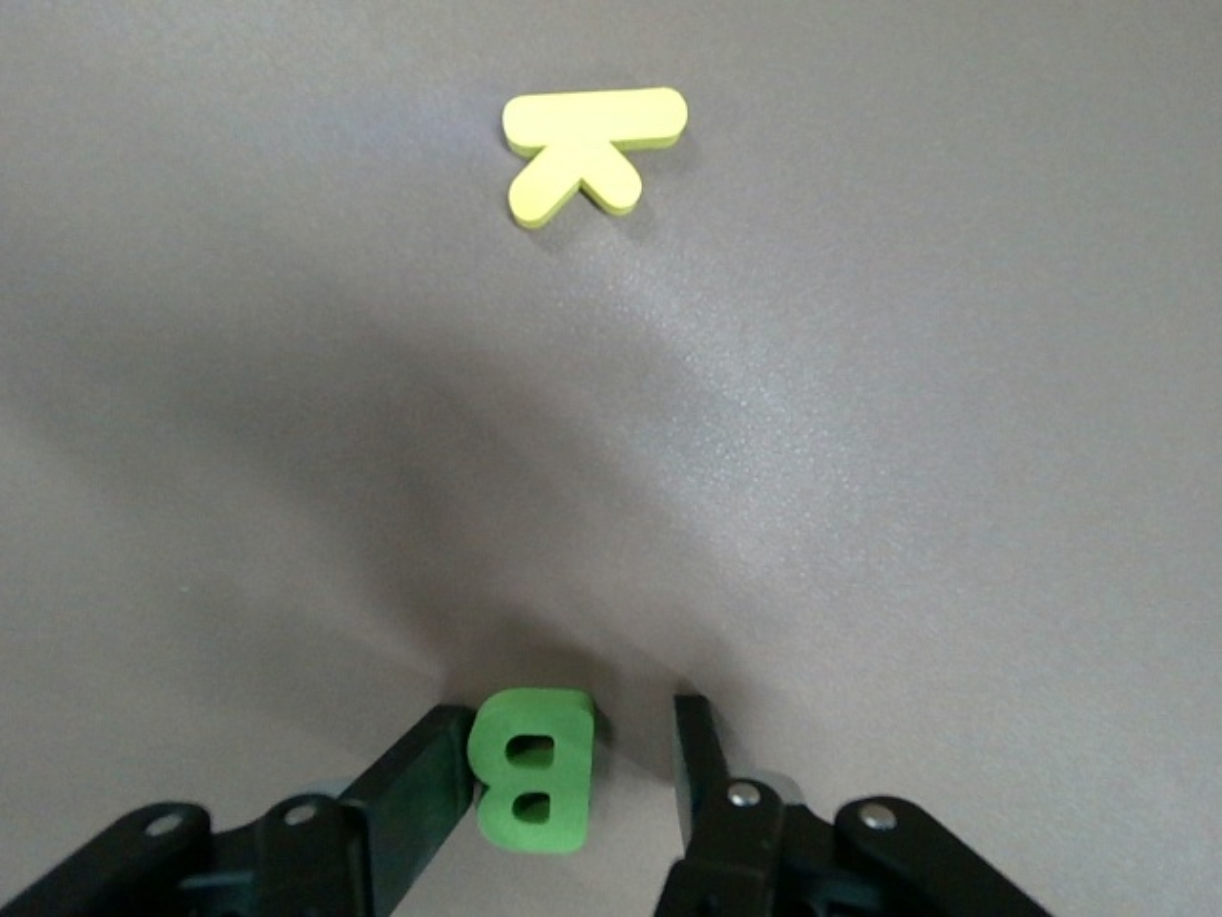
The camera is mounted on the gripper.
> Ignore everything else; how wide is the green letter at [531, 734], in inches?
Roughly 0.9 in
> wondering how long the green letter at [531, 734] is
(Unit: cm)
Roughly 3.1 cm
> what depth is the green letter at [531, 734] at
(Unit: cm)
Roughly 14.4 cm
